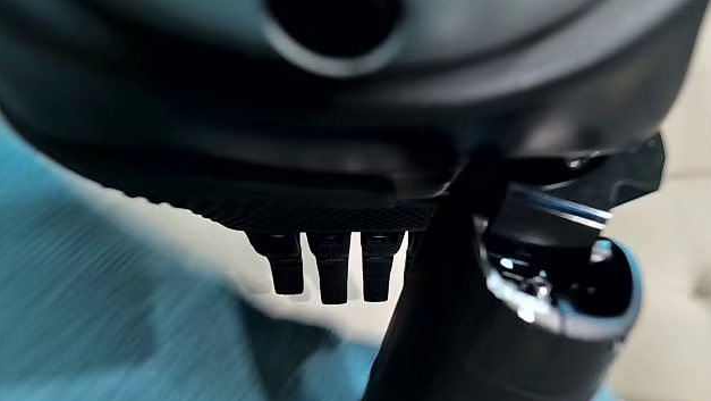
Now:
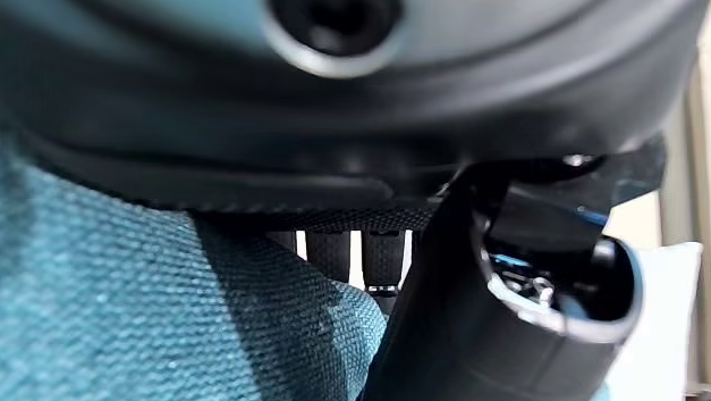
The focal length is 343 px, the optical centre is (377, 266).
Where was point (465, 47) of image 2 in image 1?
moved
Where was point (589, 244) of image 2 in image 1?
on the gripper
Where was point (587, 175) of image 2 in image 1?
on the gripper
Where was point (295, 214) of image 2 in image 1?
on the gripper
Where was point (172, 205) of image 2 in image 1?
on the gripper
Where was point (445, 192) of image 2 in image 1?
on the gripper
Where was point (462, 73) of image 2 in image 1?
moved
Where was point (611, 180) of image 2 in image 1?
on the gripper
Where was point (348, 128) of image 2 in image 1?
on the gripper
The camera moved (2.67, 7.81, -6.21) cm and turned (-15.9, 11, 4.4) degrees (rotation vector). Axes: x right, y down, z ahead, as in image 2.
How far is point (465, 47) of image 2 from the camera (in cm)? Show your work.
In image 1: it moved, so can't triangulate
Estimated depth ≈ 4.5 cm
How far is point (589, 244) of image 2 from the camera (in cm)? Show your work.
In image 1: it moves with the camera, so can't triangulate
Estimated depth ≈ 6.3 cm
